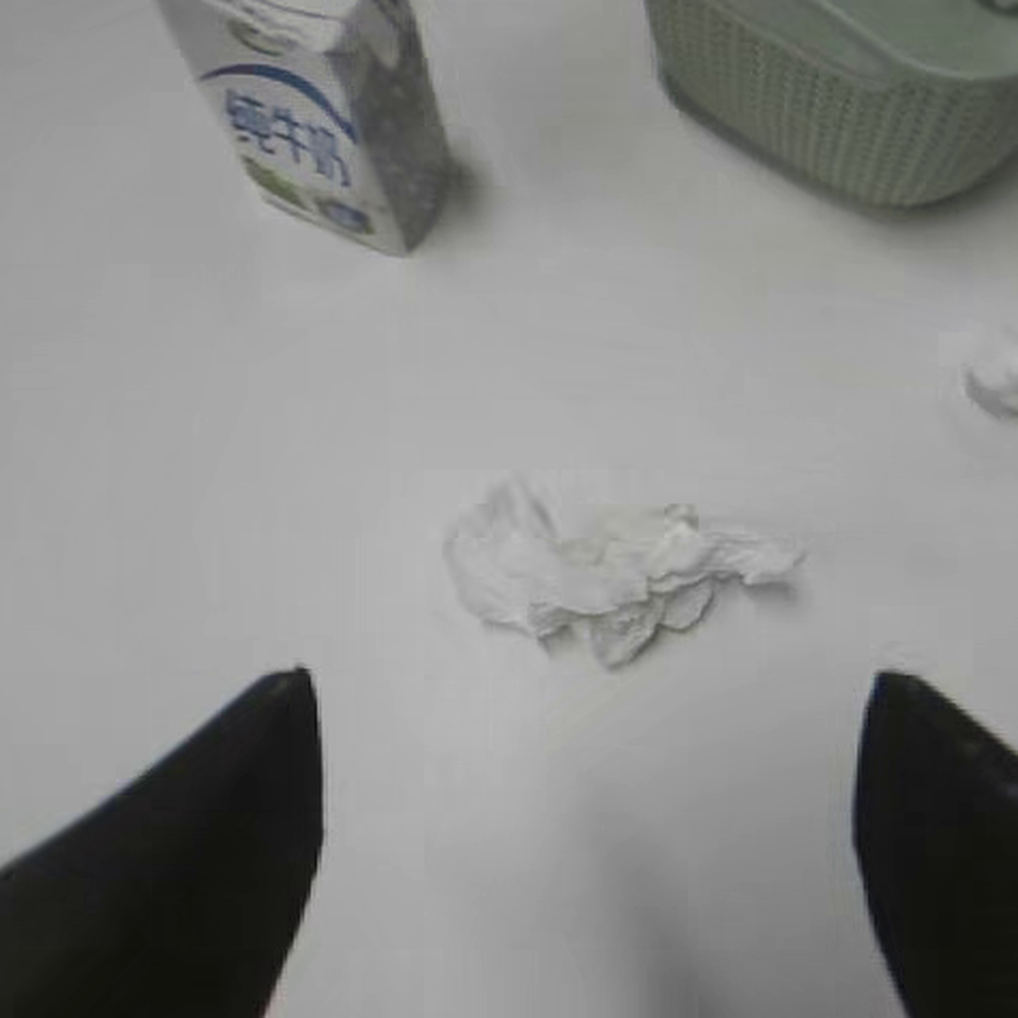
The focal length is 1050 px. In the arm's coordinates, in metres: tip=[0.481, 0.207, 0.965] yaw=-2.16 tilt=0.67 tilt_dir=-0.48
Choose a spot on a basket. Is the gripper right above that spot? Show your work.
Basket: pixel (841, 118)
Going straight down, the gripper lands at: (624, 777)
Offset right in the picture: about 0.066 m
Offset up in the picture: about 0.186 m
Picture right, in the arm's axes = (cos(yaw), sin(yaw)) = (cos(-2.16), sin(-2.16)) = (-0.556, -0.831)
Picture up, in the arm's axes = (-sin(yaw), cos(yaw)) = (0.831, -0.556)
Move = offset right * picture right + offset up * picture up = 0.066 * (-0.556, -0.831) + 0.186 * (0.831, -0.556) = (0.118, -0.158) m
New position = tip + move = (0.481, 0.207) + (0.118, -0.158) = (0.599, 0.049) m
Length of the move = sqrt(0.118^2 + (-0.158)^2) = 0.197 m
Lined up (within 0.02 m)? 0.197 >= 0.02, so no
